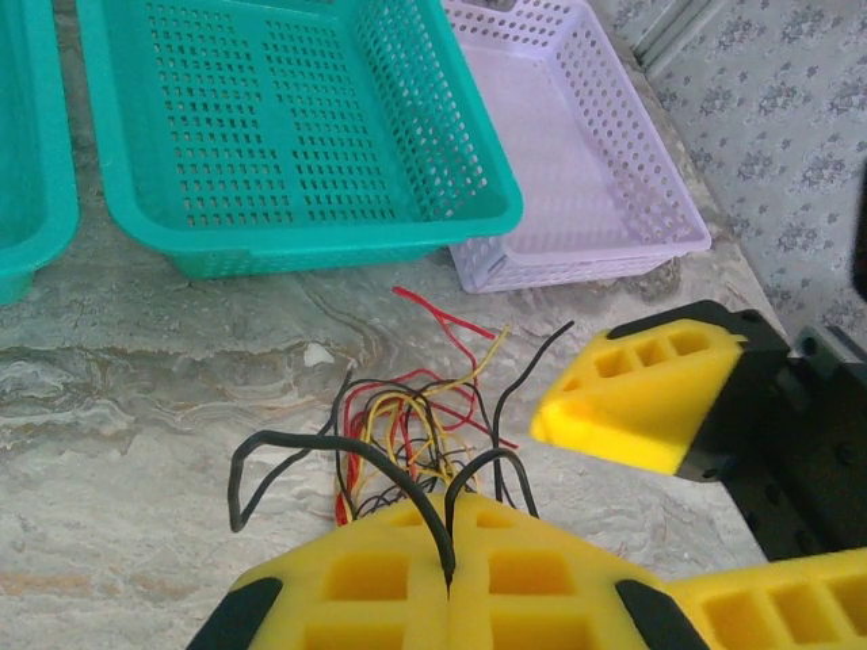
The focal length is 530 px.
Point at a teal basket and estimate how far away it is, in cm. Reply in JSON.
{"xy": [278, 136], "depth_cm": 44.5}
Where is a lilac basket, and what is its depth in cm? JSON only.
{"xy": [610, 209], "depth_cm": 59.8}
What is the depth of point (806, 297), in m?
0.697
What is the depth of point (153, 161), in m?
0.376
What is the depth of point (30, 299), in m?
0.322
